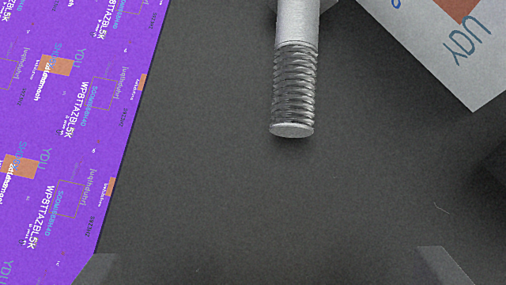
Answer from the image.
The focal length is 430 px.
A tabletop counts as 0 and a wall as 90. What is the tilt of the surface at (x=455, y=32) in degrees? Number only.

90

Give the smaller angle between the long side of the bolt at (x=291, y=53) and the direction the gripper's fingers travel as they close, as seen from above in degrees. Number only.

84

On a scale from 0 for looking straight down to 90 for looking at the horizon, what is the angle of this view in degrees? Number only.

15

